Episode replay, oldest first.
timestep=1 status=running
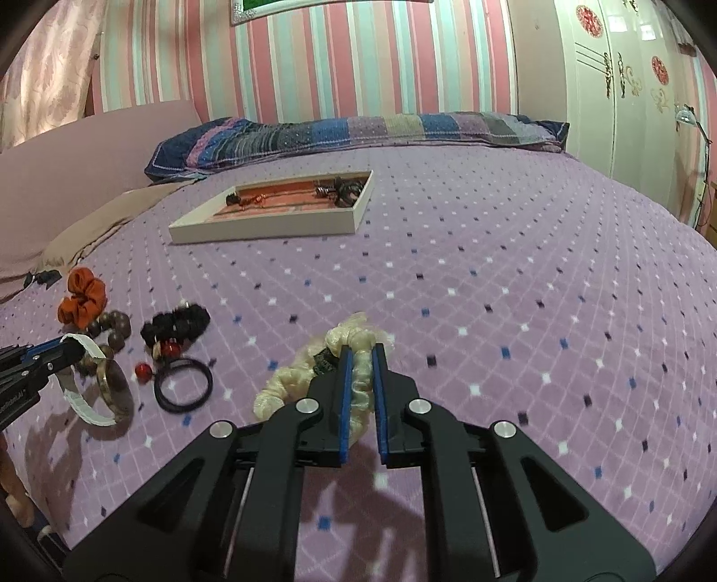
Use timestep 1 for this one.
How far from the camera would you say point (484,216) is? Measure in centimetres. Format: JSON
{"answer_cm": 38.4}
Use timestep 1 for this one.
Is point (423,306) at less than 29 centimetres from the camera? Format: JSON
{"answer": true}
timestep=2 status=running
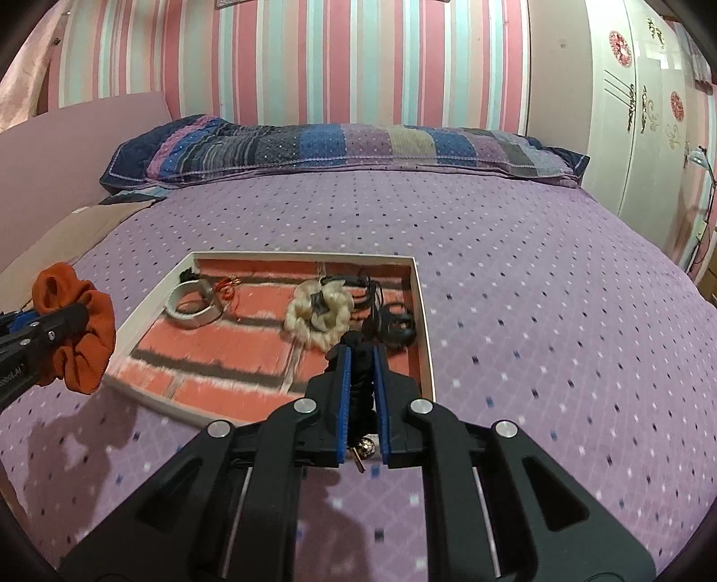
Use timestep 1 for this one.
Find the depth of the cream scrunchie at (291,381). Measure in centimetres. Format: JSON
{"answer_cm": 11.9}
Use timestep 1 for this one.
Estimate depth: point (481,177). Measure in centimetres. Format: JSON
{"answer_cm": 58.1}
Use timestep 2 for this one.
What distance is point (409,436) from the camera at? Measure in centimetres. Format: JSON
{"answer_cm": 6.4}
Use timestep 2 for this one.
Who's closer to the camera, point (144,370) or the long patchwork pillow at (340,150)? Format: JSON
{"answer": "point (144,370)"}
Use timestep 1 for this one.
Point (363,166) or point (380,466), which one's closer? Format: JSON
{"answer": "point (380,466)"}
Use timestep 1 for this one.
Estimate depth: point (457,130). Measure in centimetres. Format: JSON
{"answer_cm": 105.3}
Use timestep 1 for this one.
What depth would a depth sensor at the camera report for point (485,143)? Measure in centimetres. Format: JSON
{"answer_cm": 105.5}
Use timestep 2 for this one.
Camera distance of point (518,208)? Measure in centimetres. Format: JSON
{"answer_cm": 64.4}
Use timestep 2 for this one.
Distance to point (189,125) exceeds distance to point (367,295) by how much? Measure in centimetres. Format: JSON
{"answer_cm": 74.7}
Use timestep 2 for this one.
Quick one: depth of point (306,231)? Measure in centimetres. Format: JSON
{"answer_cm": 48.8}
